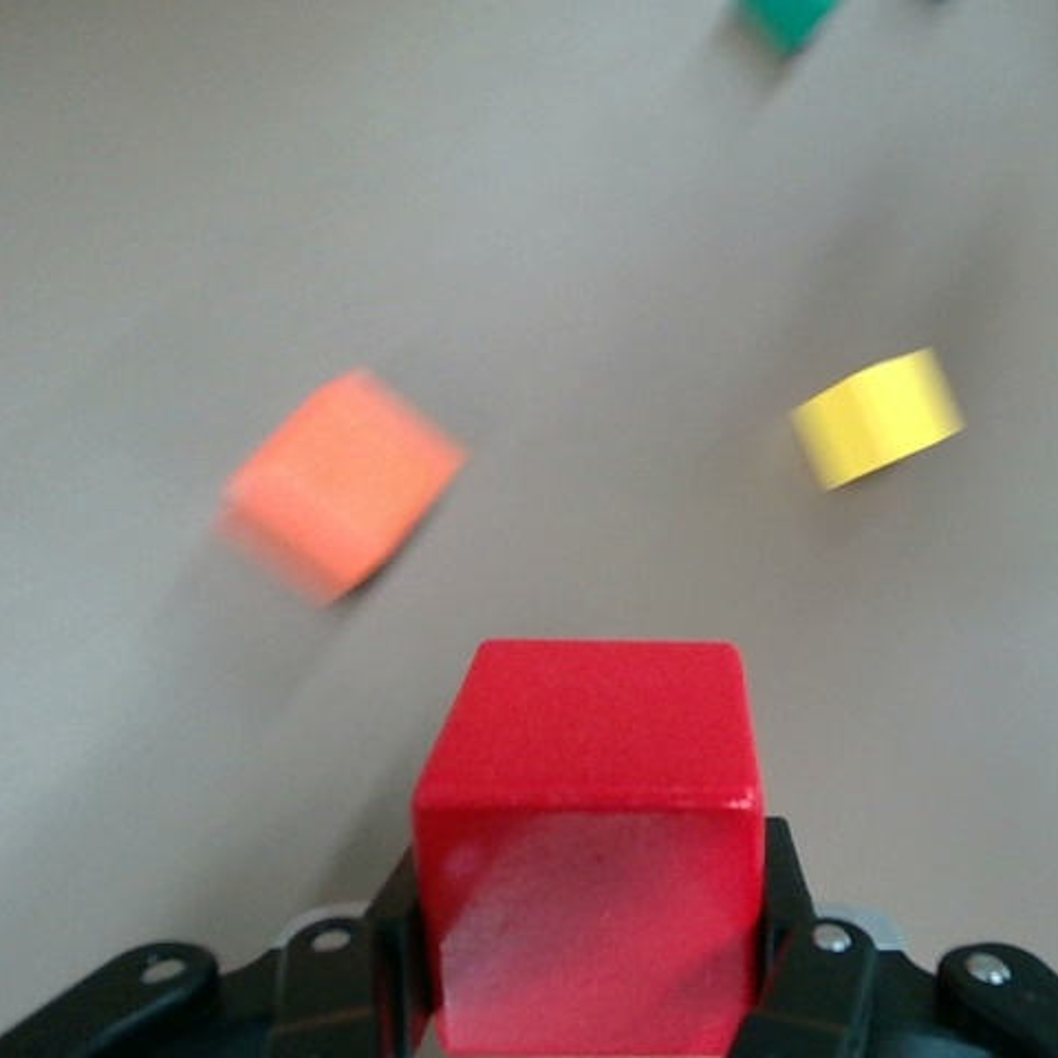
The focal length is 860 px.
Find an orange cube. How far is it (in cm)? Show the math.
Location: (338, 486)
Edge pixels: (274, 435), (401, 537)
Span in the image = sqrt((401 - 274)^2 + (537 - 435)^2) = 163 px
Actual span ≈ 5.1 cm
Distance = focal length * actual span / span in the image = 860 * 5.1 / 163 = 26.9 cm
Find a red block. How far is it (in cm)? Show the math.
Location: (589, 805)
Edge pixels: (415, 848), (761, 848)
Span in the image = 761 - 415 = 346 px
Actual span ≈ 4.7 cm
Distance = focal length * actual span / span in the image = 860 * 4.7 / 346 = 11.7 cm
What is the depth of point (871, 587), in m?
0.458
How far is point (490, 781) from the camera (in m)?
0.114
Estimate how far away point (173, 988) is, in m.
0.102
